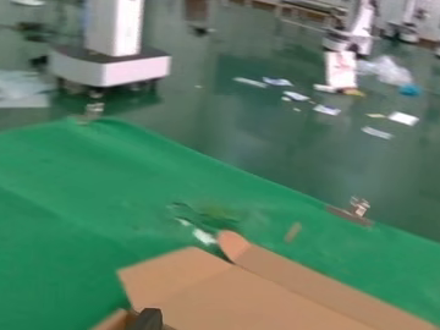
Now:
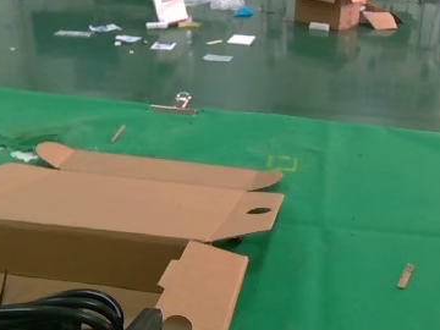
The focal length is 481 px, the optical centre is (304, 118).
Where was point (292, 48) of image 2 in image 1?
out of view
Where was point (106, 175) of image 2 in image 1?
[277, 284]
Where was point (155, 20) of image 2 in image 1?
[324, 83]
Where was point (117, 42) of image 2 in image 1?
[286, 97]
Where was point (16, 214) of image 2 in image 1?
[197, 329]
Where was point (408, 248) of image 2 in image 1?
out of view
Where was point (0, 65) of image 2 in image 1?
[184, 99]
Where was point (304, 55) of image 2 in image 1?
out of view
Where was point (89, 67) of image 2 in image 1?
[256, 116]
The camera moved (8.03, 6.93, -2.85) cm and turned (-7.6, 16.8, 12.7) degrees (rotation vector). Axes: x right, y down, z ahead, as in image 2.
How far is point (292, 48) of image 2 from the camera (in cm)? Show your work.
Match in image 1: out of view, so can't triangulate
Depth by eye ~ 368.3 cm
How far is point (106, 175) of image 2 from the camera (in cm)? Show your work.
Match in image 1: (277, 284)
Lens distortion: small
Corrected for the turn = (277, 284) rotated by (7.6, -16.8, -12.7) degrees = (166, 239)
Disparity in y = 239 - 175 = 64 px
Pixels from centre = 239 - 118 = 121 px
Depth = (focal length * move down - pixels from centre * move ahead) / disparity = (481 * 6.93 - 121 * (-2.85)) / 64 = (3333.33 - (-344.85)) / 64 = 3678.18 / 64 = 57.5 cm
